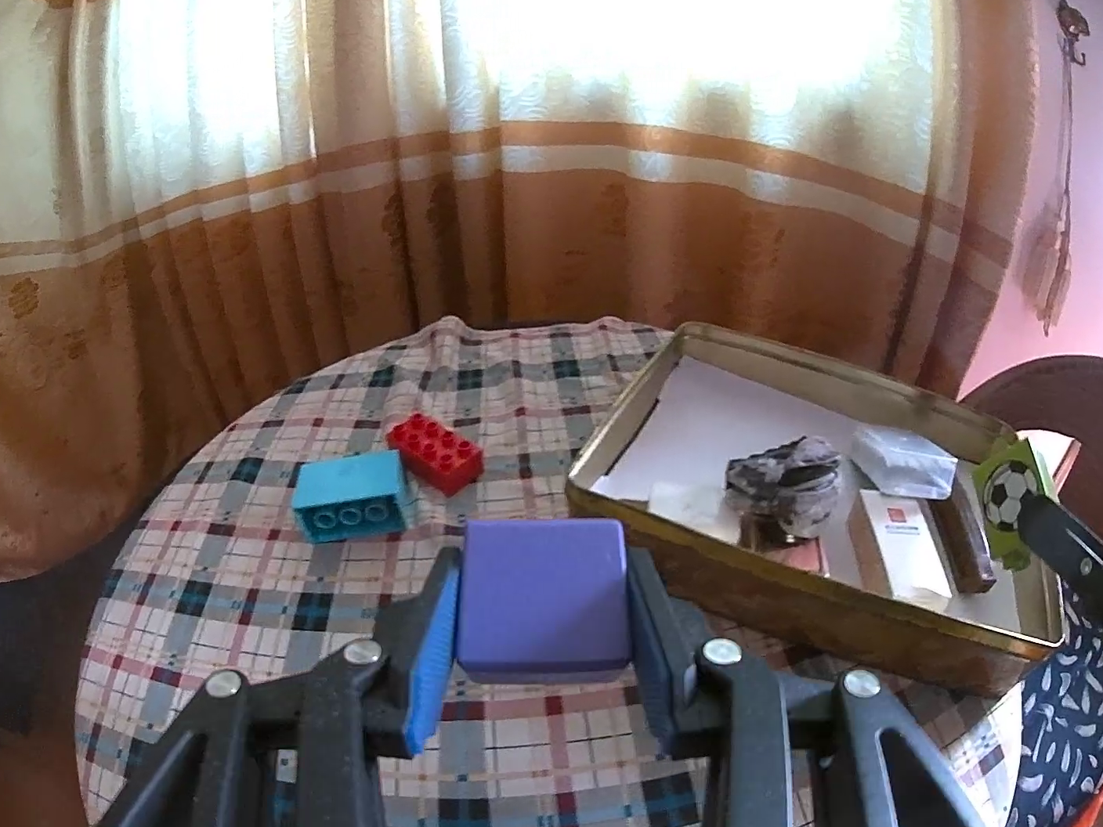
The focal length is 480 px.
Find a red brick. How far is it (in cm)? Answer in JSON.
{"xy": [435, 453], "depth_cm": 29.5}
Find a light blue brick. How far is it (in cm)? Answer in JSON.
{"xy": [352, 504], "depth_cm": 25.5}
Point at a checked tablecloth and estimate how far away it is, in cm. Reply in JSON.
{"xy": [539, 751], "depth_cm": 17.2}
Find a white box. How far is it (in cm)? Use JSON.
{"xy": [898, 543], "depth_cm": 19.4}
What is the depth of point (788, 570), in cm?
17.4
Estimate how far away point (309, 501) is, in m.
0.25
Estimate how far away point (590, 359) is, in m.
0.40
